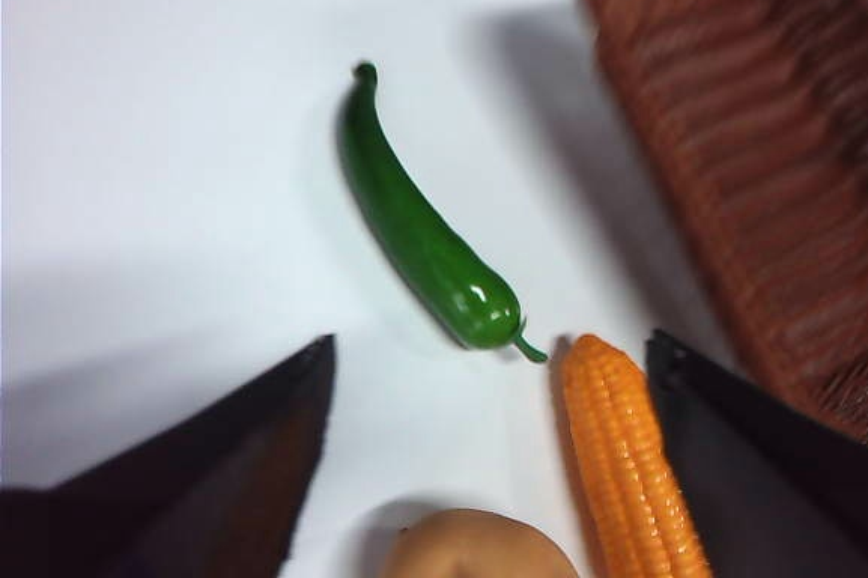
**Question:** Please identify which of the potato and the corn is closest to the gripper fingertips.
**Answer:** From the fingertips, the nearer of the potato and the corn is the potato.

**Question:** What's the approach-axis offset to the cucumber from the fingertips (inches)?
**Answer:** Moving straight along its axis, the tool tip reaches the level of the cucumber after 6.7 in.

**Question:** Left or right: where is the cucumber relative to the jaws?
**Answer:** From the hand's current position, the cucumber is to the left.

